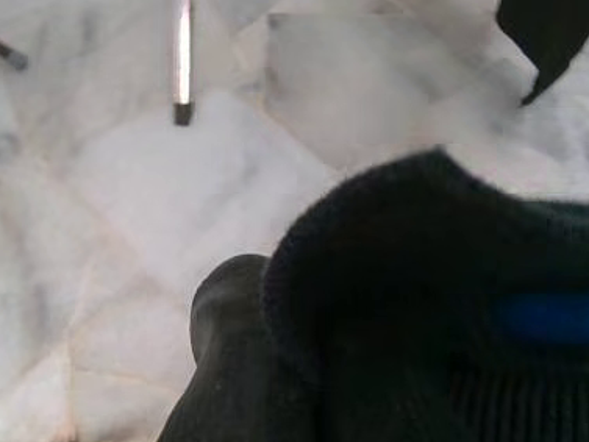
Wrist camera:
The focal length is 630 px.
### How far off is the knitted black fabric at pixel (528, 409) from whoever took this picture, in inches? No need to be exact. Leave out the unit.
4

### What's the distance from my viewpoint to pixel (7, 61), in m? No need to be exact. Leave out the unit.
1.00

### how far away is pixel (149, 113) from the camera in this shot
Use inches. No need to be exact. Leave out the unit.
37

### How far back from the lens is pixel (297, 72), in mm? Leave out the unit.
970

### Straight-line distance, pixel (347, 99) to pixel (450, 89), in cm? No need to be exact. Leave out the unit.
15

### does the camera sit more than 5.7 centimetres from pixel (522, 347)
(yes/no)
Yes.

